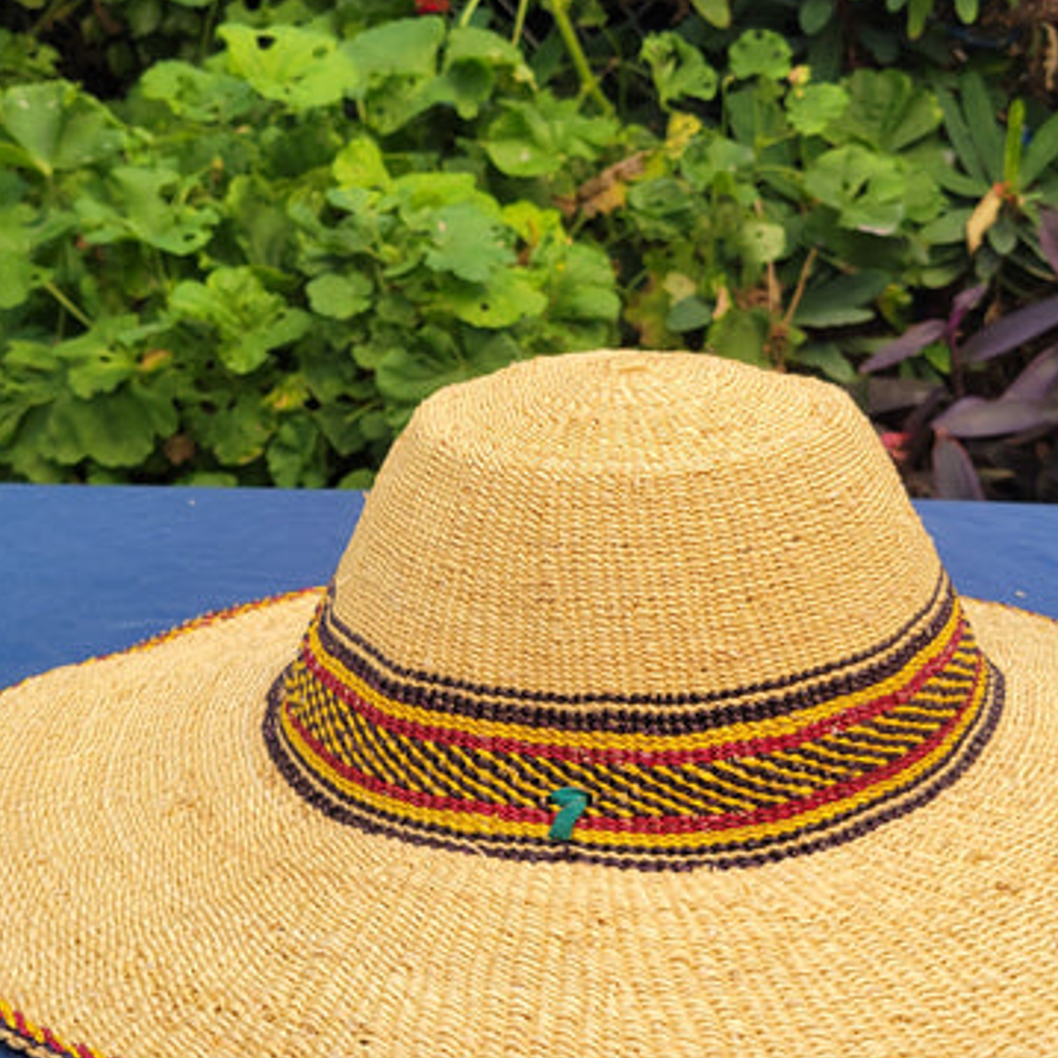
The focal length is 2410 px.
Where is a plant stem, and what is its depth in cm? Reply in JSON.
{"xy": [561, 7], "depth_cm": 152.2}
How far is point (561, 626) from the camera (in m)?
0.647
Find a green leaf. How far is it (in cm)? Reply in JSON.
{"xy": [36, 128], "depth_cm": 134.0}
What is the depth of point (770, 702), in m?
0.650
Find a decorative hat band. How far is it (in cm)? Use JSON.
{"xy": [632, 750], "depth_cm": 64.5}
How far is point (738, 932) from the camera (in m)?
0.625
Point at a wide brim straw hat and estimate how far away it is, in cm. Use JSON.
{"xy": [623, 814], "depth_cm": 64.7}
